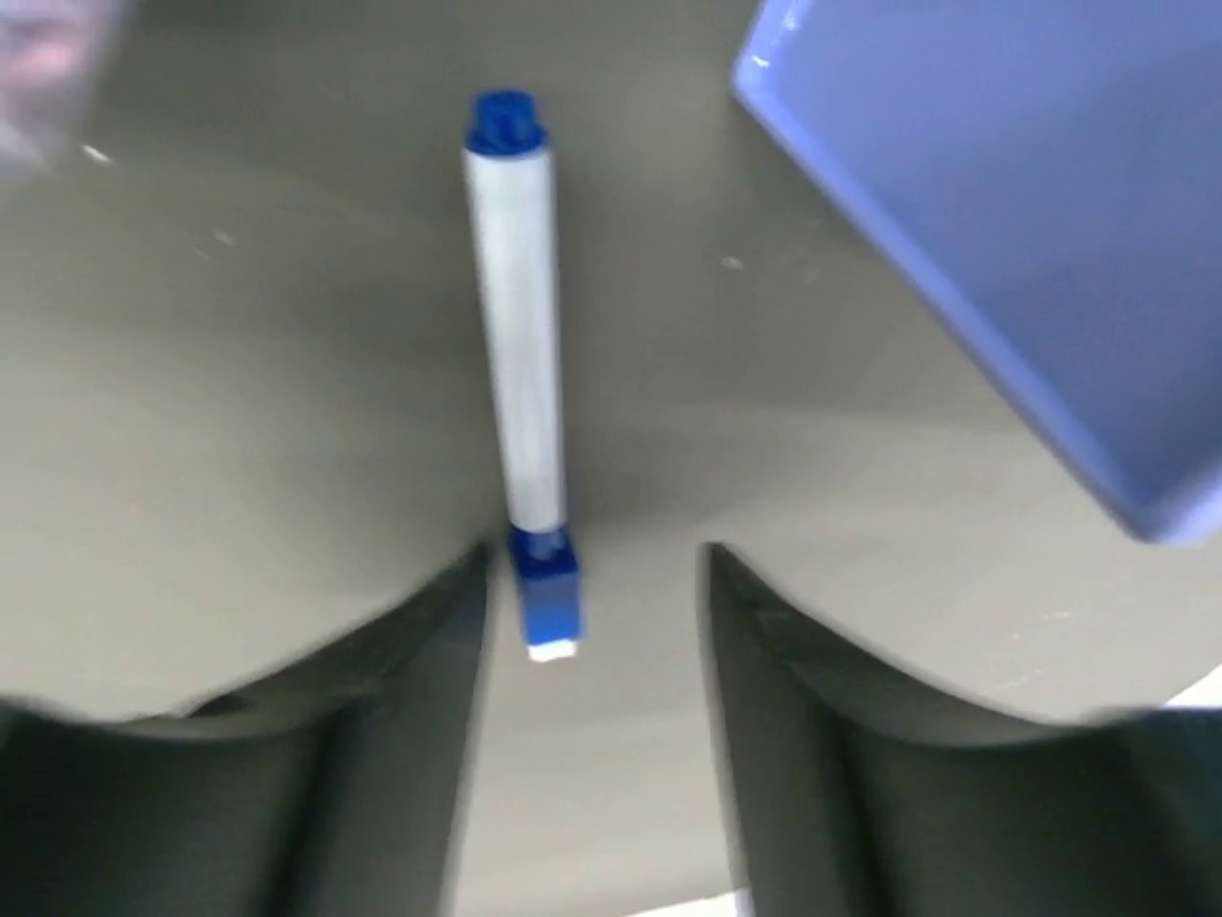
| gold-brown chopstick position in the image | No gold-brown chopstick in view |
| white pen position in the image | (516, 325) |
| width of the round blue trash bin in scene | Can't see any round blue trash bin |
